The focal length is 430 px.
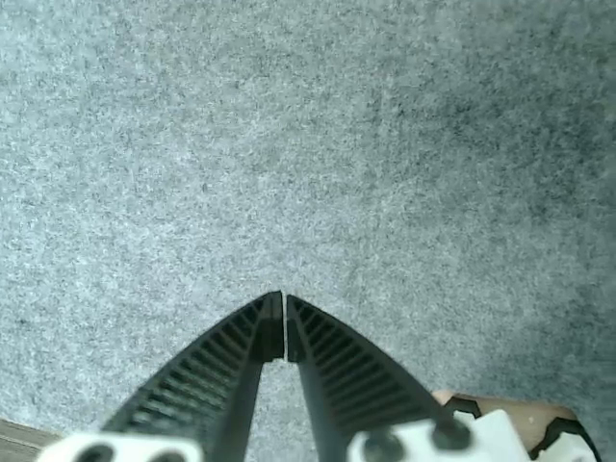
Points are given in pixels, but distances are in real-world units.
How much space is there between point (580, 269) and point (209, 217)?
20.3cm

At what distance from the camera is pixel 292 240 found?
0.25 metres

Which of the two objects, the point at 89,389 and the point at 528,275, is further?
the point at 89,389

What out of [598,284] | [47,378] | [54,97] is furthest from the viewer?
[47,378]

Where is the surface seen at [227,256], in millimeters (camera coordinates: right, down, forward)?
(-47, 15, 260)

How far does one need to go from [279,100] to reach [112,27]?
0.357ft

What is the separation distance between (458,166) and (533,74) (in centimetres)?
5.5

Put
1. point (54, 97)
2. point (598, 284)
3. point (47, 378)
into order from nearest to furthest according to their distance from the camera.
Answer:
1. point (598, 284)
2. point (54, 97)
3. point (47, 378)

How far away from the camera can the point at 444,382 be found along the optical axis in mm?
242

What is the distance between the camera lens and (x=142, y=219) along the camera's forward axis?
267 mm

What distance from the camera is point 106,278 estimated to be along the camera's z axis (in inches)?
10.96

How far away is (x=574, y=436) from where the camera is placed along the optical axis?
0.758ft

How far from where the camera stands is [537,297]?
22.9cm

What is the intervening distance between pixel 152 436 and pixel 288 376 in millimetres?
194

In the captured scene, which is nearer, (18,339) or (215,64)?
(215,64)

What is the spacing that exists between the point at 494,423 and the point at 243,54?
232mm

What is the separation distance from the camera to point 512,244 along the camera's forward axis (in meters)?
0.23

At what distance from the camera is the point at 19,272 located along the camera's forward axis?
0.29 meters

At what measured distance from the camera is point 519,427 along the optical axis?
9.57 inches

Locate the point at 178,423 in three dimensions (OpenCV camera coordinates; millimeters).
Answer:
(-24, 36, 81)

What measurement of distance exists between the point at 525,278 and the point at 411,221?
6.5cm

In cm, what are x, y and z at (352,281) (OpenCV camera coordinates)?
(2.7, 2.8, 24.7)

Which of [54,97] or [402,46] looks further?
[54,97]
